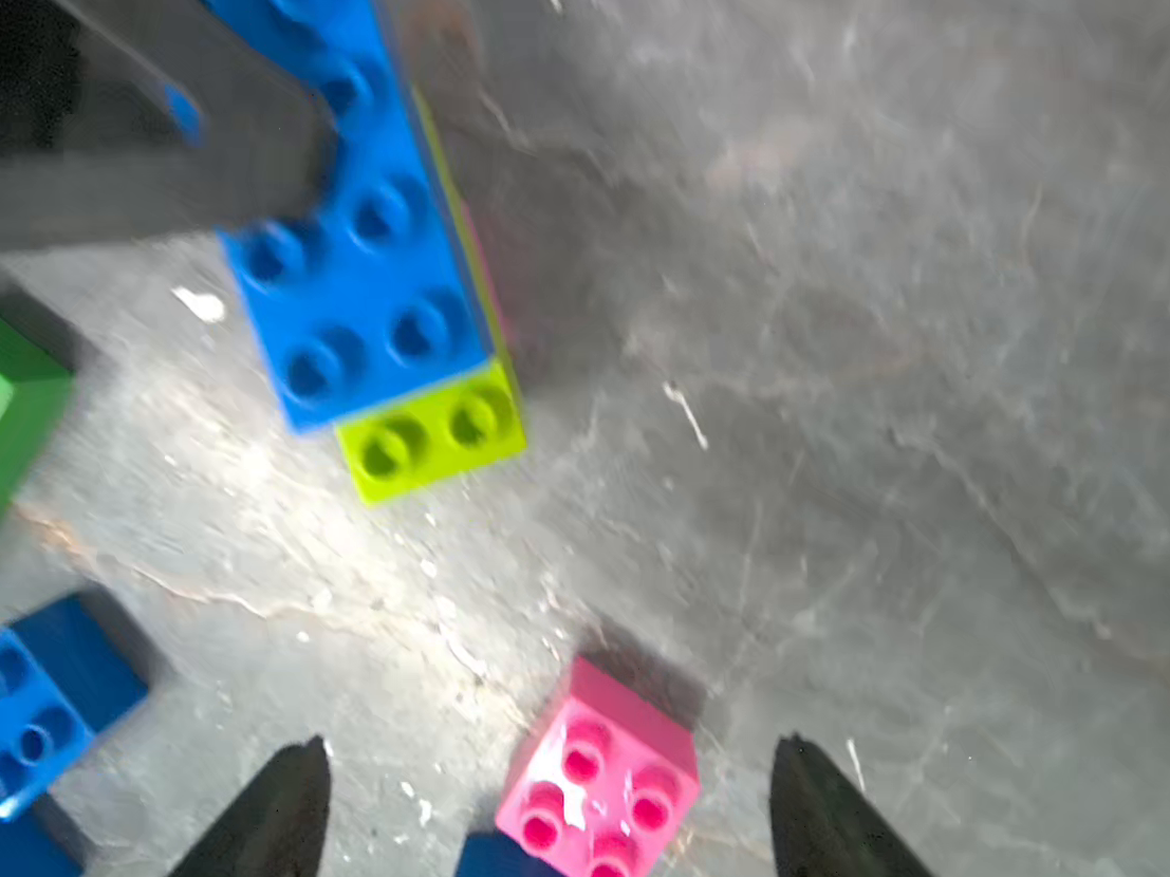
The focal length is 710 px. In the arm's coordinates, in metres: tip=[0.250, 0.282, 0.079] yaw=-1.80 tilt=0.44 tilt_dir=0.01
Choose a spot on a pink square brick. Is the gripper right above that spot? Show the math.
Pink square brick: pixel (602, 783)
Spot straight below the gripper: (591, 600)
Offset right in the picture ≈ 0.005 m
Offset up in the picture ≈ -0.029 m
Picture right, in the arm's axes = (cos(yaw), sin(yaw)) = (cos(-1.80), sin(-1.80)) = (-0.227, -0.974)
Picture up, in the arm's axes = (-sin(yaw), cos(yaw)) = (0.974, -0.227)
Move = offset right × picture right + offset up × picture up = 0.005 × (-0.227, -0.974) + (-0.029) × (0.974, -0.227) = (-0.029, 0.002) m
Goal = tip + move = (0.250, 0.282) + (-0.029, 0.002) = (0.221, 0.284) m
Length of the move = √((-0.029)² + 0.002²) = 0.029 m
Lined up (within 0.02 m)? 0.029 ≥ 0.02, so no
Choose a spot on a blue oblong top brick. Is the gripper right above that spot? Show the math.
Blue oblong top brick: pixel (17, 716)
Spot straight below the gripper: (591, 600)
Offset right in the picture ≈ -0.129 m
Offset up in the picture ≈ -0.025 m
Picture right, in the arm's axes = (cos(yaw), sin(yaw)) = (cos(-1.80), sin(-1.80)) = (-0.227, -0.974)
Picture up, in the arm's axes = (-sin(yaw), cos(yaw)) = (0.974, -0.227)
Move = offset right × picture right + offset up × picture up = -0.129 × (-0.227, -0.974) + (-0.025) × (0.974, -0.227) = (0.005, 0.131) m
Goal = tip + move = (0.250, 0.282) + (0.005, 0.131) = (0.255, 0.413) m
Length of the move = √(0.005² + 0.131²) = 0.131 m
Lined up (within 0.02 m)? 0.131 ≥ 0.02, so no
